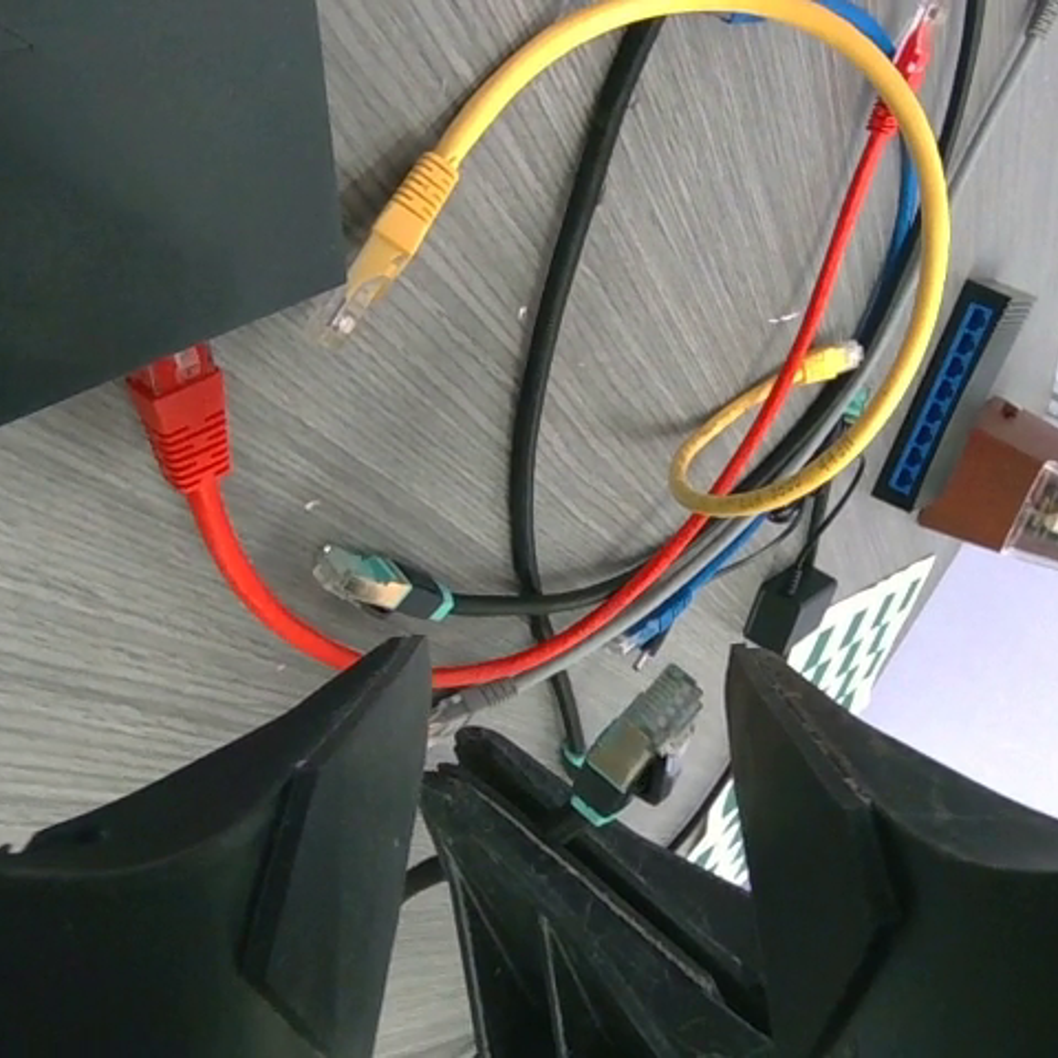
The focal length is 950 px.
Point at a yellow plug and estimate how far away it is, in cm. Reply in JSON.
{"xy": [417, 199], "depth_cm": 18.4}
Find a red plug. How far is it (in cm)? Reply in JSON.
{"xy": [179, 386], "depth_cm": 15.7}
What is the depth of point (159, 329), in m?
0.139
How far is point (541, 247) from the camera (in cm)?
23.8
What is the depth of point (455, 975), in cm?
43.0
